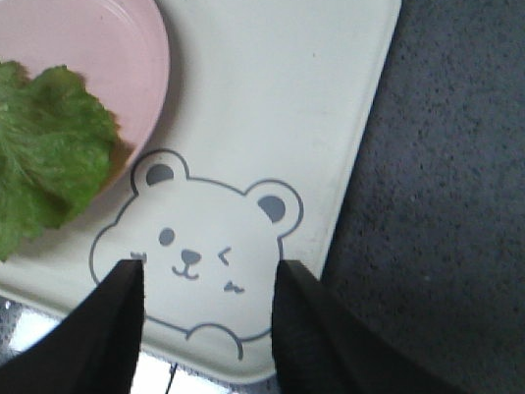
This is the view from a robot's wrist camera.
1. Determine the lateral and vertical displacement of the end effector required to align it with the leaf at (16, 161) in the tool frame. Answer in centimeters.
left 10.8 centimetres; down 2.0 centimetres
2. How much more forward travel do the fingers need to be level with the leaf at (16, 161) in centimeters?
15.7 centimetres
